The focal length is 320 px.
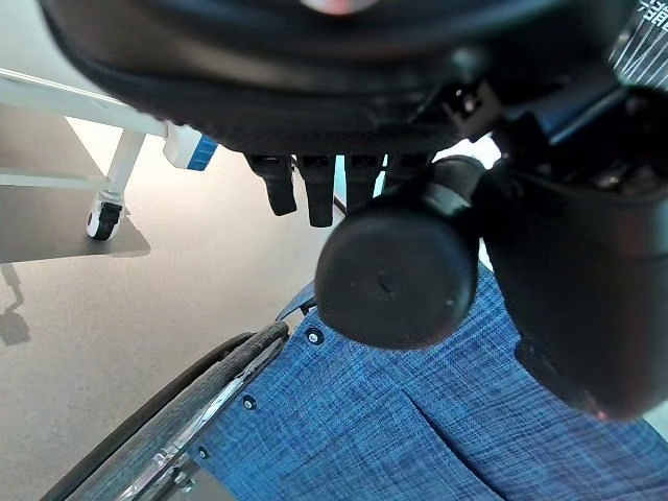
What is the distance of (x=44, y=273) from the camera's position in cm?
66.9

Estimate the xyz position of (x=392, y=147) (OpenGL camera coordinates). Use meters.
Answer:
(0.010, 0.024, -0.067)

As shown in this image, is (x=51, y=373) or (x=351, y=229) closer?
(x=351, y=229)

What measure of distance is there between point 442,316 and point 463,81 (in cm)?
4.1

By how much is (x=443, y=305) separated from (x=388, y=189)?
3.1 centimetres

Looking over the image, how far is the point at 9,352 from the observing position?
54.5 centimetres

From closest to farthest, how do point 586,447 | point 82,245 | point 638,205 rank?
1. point 638,205
2. point 586,447
3. point 82,245

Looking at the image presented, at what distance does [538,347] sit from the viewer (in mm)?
66

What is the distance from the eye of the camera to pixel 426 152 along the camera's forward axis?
2.86 inches

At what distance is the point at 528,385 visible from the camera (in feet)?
0.60

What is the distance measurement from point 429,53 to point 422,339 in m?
0.05

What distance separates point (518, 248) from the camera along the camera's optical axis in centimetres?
6.0

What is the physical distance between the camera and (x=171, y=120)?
0.200 ft

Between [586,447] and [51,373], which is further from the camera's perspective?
[51,373]

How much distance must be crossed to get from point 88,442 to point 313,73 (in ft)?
2.43

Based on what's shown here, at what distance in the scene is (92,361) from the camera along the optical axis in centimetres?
61.7

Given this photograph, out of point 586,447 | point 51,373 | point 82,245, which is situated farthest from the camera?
point 82,245

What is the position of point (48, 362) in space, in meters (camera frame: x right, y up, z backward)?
(-0.551, -0.189, -0.571)

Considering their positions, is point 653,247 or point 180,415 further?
point 180,415

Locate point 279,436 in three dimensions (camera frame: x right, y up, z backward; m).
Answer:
(-0.053, -0.136, -0.241)

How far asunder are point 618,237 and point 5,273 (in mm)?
928

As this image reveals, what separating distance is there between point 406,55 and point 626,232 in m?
0.04

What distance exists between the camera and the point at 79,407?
557 millimetres
